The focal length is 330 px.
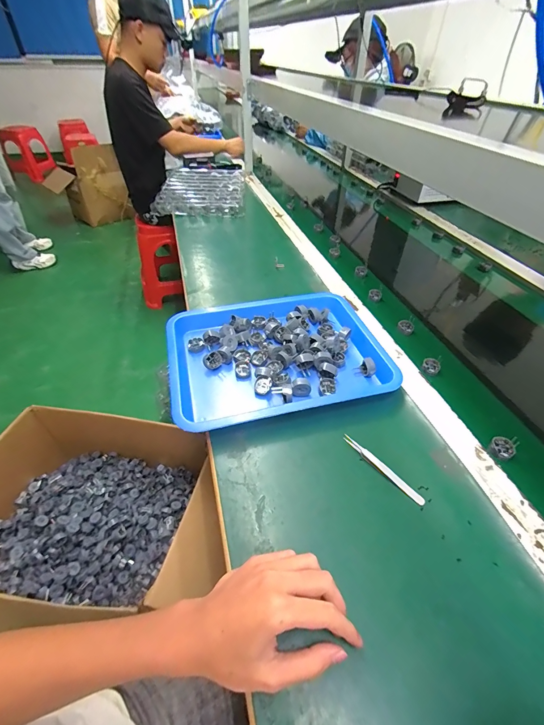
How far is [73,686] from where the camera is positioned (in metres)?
0.276

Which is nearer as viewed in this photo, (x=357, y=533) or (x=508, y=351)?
(x=357, y=533)

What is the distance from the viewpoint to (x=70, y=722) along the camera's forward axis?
349 millimetres

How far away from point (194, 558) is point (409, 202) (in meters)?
1.221

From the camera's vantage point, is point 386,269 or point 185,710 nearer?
point 185,710

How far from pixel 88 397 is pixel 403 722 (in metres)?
1.551

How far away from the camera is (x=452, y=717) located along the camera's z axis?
257 millimetres

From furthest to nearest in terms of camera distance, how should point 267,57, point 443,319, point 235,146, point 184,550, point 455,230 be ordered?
1. point 267,57
2. point 235,146
3. point 443,319
4. point 455,230
5. point 184,550

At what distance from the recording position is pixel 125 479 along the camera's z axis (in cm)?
93.9

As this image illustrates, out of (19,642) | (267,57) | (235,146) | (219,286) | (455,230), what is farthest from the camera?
(267,57)

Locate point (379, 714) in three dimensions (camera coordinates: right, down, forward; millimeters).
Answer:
(83, 273, 254)

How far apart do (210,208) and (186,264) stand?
33.3cm

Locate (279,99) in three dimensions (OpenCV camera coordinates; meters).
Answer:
(0.028, -1.018, 1.271)

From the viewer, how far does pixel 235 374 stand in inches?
20.20

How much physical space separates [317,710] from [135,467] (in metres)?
0.867

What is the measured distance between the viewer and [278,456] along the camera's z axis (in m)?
0.414

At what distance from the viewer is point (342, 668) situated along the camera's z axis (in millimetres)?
272

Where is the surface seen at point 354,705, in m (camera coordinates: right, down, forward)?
(0.065, 0.269, 0.258)

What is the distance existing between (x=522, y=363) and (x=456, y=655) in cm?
117.9

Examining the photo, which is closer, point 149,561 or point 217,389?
point 217,389

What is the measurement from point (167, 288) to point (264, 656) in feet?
6.398

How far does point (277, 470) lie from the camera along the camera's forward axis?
0.399 meters

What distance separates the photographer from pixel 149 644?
0.890 feet
